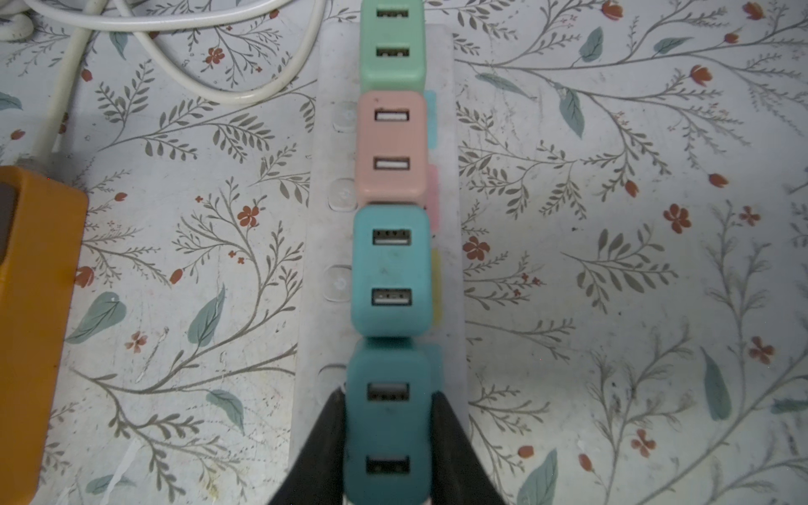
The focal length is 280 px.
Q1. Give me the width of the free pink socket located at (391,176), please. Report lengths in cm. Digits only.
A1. 2.5

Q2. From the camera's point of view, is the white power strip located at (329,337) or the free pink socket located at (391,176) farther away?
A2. white power strip

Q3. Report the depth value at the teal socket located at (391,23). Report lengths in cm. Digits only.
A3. 11.0

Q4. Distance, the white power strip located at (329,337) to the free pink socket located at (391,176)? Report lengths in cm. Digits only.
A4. 7.5

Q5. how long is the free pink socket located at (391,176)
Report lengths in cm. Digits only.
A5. 4.0

